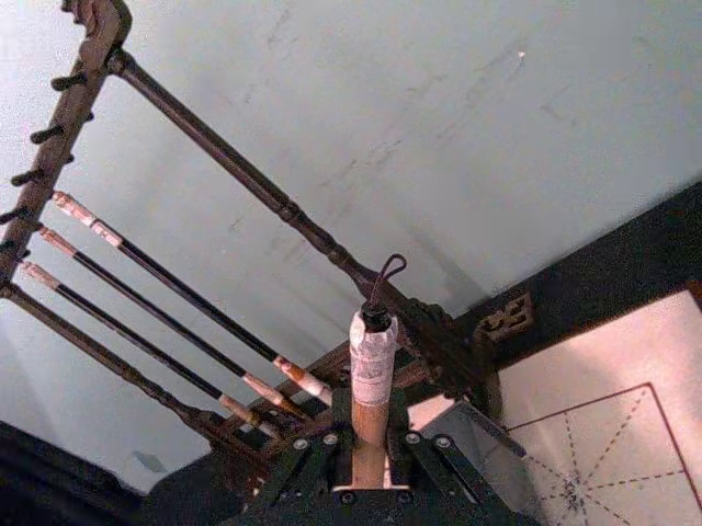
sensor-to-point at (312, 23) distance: 303 mm.
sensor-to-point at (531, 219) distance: 361 mm.
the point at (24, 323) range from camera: 616 mm.
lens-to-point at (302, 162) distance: 372 mm.
